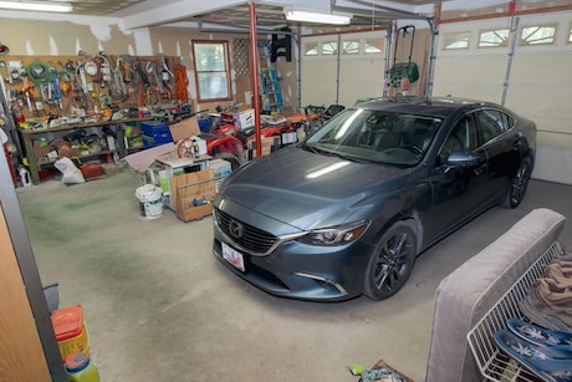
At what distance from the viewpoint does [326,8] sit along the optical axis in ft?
16.7

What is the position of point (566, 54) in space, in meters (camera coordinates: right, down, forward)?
(3.94, -1.92, 5.00)

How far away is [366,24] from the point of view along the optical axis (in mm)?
6843

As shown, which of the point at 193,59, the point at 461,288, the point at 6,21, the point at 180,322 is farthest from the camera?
the point at 193,59

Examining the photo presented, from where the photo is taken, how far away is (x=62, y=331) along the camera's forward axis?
1.87 m

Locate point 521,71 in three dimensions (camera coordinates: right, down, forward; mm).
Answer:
(3624, -1833, 5463)

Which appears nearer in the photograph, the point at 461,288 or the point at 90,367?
the point at 461,288

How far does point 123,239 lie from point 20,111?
402 centimetres

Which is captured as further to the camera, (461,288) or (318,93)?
(318,93)

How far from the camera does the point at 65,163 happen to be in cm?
578

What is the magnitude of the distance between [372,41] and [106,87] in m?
5.52

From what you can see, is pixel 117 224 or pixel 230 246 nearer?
pixel 230 246

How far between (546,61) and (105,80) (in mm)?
7466

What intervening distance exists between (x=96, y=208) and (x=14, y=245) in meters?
3.74

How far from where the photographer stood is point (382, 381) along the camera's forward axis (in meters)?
1.74

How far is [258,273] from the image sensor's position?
8.22ft

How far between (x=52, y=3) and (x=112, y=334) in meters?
5.15

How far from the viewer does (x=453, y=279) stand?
3.99 ft

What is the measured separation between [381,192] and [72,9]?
5.90 metres

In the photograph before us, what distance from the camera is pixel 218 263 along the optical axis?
322 centimetres

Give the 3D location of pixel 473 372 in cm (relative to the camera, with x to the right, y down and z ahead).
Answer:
(68, 66, 129)

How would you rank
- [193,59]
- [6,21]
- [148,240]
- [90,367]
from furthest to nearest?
[193,59] → [6,21] → [148,240] → [90,367]

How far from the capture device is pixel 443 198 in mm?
2893
